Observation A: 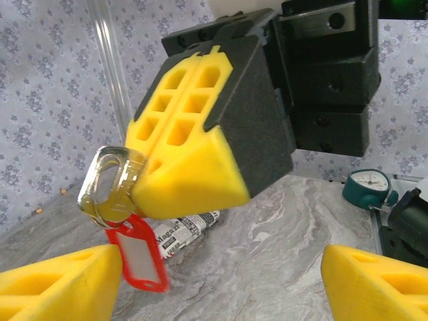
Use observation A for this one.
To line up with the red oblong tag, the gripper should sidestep left.
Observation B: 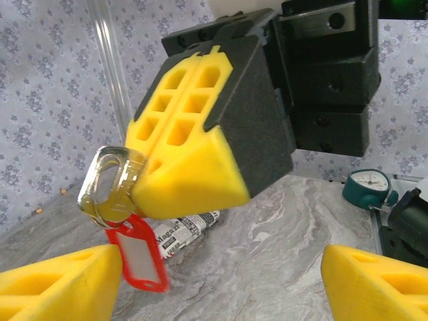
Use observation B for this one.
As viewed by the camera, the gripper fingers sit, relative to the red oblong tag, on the right.
